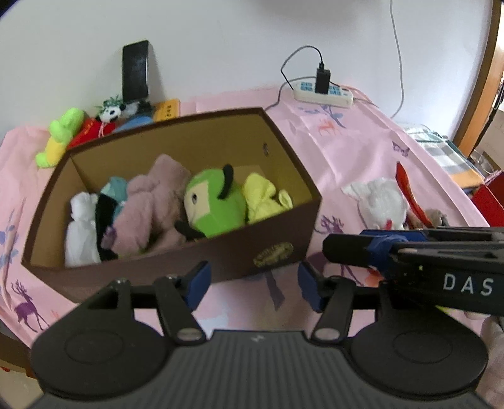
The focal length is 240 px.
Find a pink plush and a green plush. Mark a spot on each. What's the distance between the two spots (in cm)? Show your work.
Pink plush: at (153, 206), depth ≈ 22.9 cm
Green plush: at (214, 200), depth ≈ 24.5 cm
Gap across the image ≈ 6.4 cm
Depth gap = 24.5 − 22.9 = 1.6 cm
Distance = √(gap across the image² + depth gap²) = √(6.4² + 1.6²) = 6.6 cm
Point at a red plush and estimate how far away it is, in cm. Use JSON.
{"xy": [90, 131], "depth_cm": 42.2}
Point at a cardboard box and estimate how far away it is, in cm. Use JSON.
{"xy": [242, 138], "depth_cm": 35.3}
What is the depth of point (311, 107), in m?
0.568
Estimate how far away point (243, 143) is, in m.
0.361
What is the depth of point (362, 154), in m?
0.431
